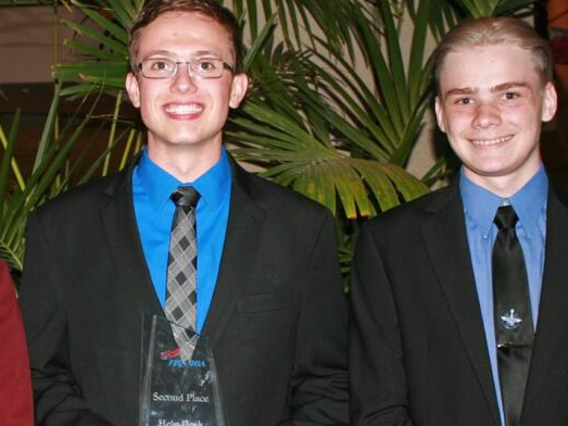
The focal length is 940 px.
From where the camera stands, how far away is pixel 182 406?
166 cm

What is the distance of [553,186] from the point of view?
211 cm

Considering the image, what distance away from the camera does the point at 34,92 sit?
570 inches

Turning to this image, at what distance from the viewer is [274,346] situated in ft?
6.36

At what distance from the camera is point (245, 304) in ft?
6.30

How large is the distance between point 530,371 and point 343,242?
146cm

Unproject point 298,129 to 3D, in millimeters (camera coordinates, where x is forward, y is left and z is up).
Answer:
(3057, -41, 262)

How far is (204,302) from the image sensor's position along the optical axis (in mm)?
1939

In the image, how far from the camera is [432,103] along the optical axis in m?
3.68

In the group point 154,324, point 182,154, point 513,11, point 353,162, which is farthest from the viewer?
point 513,11

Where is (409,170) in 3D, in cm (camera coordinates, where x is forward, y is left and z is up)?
(484, -62, 21)

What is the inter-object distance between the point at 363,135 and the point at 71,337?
1805 mm

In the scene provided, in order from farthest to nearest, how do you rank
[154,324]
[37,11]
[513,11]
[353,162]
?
[37,11], [513,11], [353,162], [154,324]

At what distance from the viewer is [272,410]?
1946mm

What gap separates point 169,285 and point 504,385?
0.70 metres

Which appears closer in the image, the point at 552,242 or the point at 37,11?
the point at 552,242

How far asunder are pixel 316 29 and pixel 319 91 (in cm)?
63

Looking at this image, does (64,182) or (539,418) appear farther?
(64,182)

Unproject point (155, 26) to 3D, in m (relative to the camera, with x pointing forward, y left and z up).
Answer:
(2.05, 0.28, 0.40)

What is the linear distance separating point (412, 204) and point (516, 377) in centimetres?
43

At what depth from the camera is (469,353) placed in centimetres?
190

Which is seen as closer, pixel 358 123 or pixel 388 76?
pixel 388 76

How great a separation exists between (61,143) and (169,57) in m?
1.17
